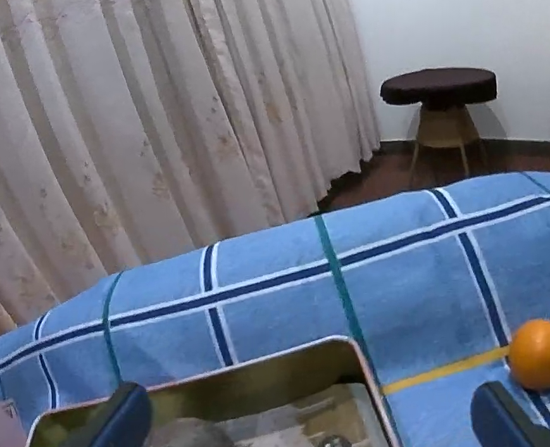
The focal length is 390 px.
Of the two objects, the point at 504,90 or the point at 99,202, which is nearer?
the point at 99,202

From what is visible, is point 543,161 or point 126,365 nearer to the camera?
point 126,365

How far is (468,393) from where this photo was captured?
171 millimetres

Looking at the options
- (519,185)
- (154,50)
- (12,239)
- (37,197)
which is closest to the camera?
(519,185)

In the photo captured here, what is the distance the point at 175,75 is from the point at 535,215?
1.132 meters

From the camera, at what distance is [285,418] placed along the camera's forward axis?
0.632 ft

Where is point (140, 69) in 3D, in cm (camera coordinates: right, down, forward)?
(-39.4, -45.7, 102.5)

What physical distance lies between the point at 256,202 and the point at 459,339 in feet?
3.872

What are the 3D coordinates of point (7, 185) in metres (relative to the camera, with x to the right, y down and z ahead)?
(-0.621, -0.110, 0.742)

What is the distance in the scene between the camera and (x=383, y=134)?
7.969 feet

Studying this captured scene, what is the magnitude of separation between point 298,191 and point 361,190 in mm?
475

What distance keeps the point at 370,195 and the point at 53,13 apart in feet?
5.316

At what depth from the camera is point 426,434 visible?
0.525 ft

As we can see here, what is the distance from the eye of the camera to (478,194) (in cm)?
22.3

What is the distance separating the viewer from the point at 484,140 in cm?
215.6

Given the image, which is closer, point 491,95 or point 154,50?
point 154,50

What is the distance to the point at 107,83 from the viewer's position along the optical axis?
937 mm

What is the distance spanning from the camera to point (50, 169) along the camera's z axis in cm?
78.2

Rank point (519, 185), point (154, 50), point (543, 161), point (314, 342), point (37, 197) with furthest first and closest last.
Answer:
1. point (543, 161)
2. point (154, 50)
3. point (37, 197)
4. point (519, 185)
5. point (314, 342)

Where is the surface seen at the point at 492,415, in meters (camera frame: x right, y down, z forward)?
(0.057, 0.049, 0.081)

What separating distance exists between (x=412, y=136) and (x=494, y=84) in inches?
31.58

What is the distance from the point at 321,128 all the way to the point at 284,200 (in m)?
0.533

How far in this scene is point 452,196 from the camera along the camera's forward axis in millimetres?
227
